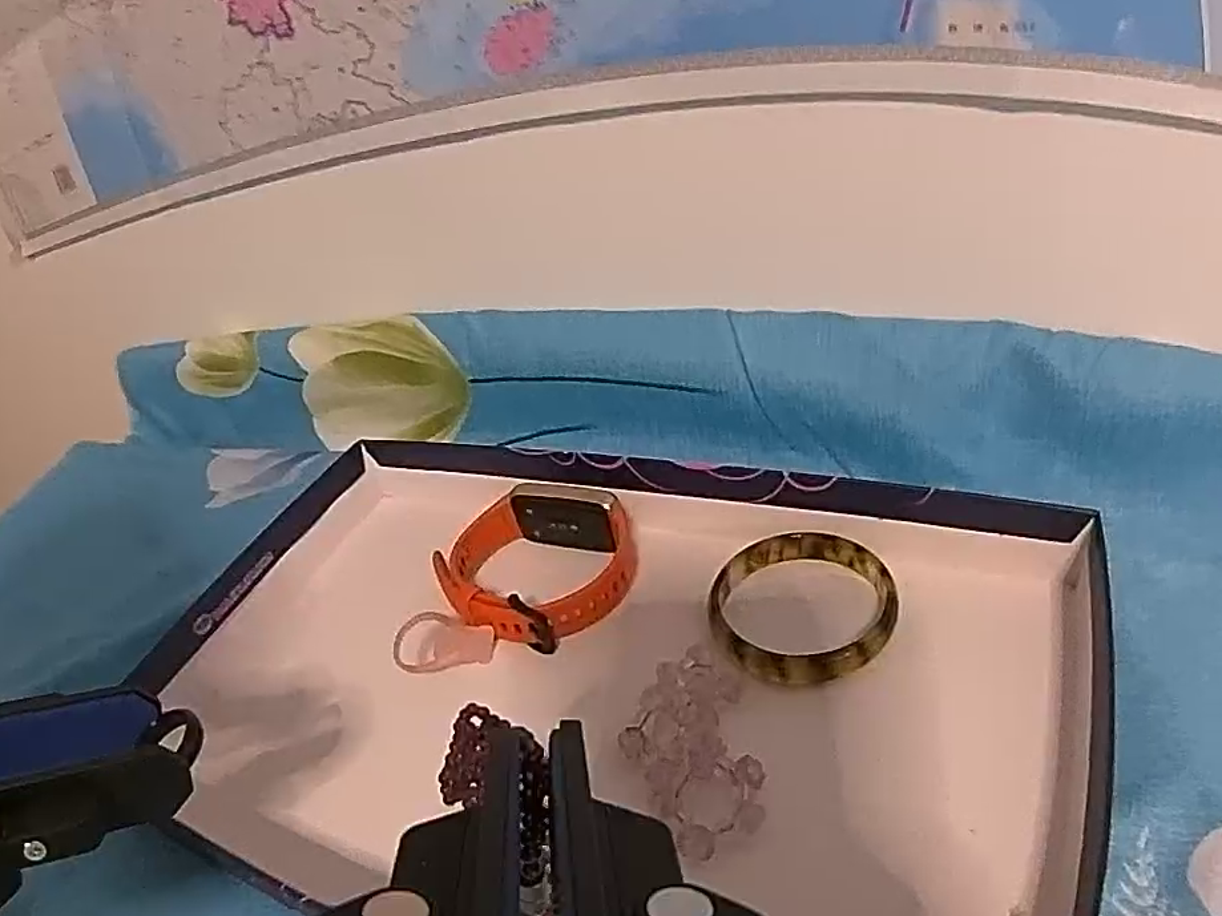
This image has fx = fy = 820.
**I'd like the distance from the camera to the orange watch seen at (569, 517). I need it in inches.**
11.6

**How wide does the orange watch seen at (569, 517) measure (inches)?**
2.7

